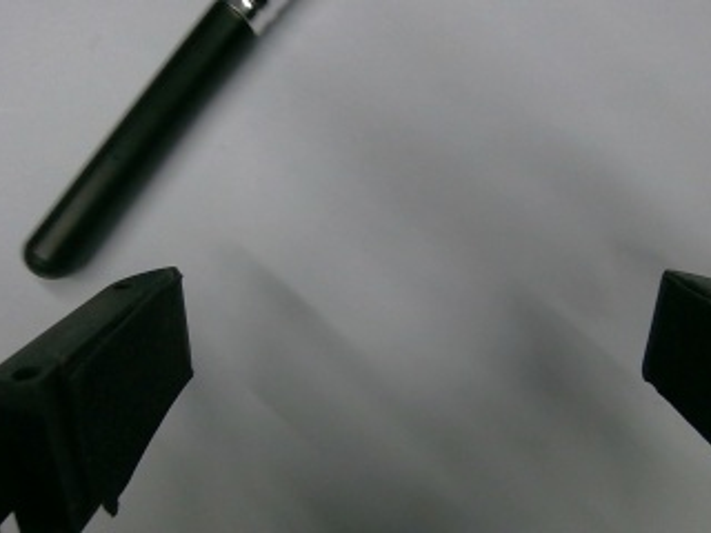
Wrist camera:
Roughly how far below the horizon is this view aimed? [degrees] 86
